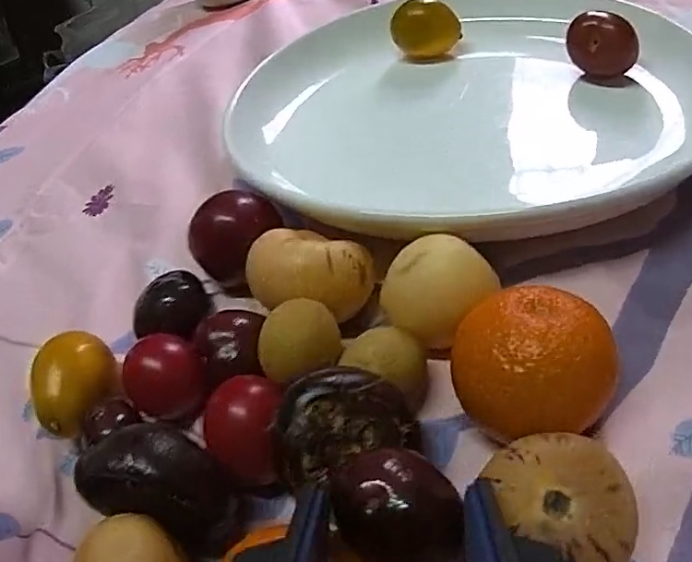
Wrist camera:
Can you tell me which is farther away, the point at (647, 305) or the point at (187, 142)?
A. the point at (647, 305)
B. the point at (187, 142)
B

How far does the camera sit from the point at (96, 255)?
A. 29 centimetres
B. 19 centimetres
A

I'd like to know how much farther the point at (244, 222) is than the point at (127, 422) from where the camera is.
A. 4 centimetres
B. 2 centimetres
A

How far back from the lens is the point at (549, 333)?
A. 14 centimetres
B. 22 centimetres
A

What distance separates the point at (348, 121) from the camera?
A. 42 centimetres
B. 30 centimetres
B

Compute the norm of the vector from the point at (127, 422) to the point at (647, 305).
A. 18 centimetres
B. 9 centimetres
A

Can you measure the point at (96, 255) to the point at (187, 142)?
A. 21 centimetres
B. 10 centimetres
C. 89 centimetres
D. 43 centimetres
B

